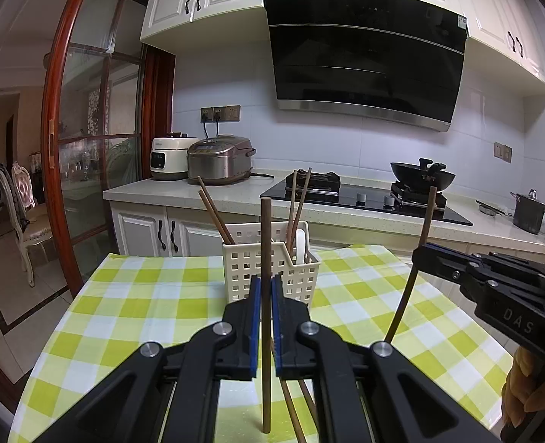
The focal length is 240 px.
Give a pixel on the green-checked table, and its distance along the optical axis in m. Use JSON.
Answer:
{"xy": [134, 302], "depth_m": 0.376}

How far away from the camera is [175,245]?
2.941 feet

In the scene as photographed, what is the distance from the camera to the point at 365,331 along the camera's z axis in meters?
0.346

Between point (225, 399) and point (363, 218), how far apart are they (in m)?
0.586

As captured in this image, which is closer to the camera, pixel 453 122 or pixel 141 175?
pixel 453 122

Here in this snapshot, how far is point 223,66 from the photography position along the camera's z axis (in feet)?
3.805

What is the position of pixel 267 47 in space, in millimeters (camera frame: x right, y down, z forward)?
(-23, -982, 1069)

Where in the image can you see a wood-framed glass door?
[88,157]

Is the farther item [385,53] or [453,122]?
[453,122]

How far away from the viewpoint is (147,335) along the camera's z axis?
0.307 m

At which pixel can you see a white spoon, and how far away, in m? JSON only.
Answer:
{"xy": [300, 246], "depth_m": 0.396}

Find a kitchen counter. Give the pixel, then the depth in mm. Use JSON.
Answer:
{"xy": [344, 211], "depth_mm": 689}

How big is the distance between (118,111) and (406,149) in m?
1.631

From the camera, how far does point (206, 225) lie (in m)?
0.826

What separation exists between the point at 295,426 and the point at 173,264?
0.444 m

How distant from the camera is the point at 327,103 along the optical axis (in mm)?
1018

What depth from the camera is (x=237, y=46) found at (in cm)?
109.9

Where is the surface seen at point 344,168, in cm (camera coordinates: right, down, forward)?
(38.4, -28.4, 119.2)

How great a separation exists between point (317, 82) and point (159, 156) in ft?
2.782

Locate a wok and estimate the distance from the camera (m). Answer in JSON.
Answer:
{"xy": [422, 174], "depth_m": 0.742}

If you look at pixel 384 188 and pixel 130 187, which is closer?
pixel 130 187

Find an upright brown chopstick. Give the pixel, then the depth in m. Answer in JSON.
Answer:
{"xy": [266, 241], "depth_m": 0.115}

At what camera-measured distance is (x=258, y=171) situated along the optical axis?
4.195 feet
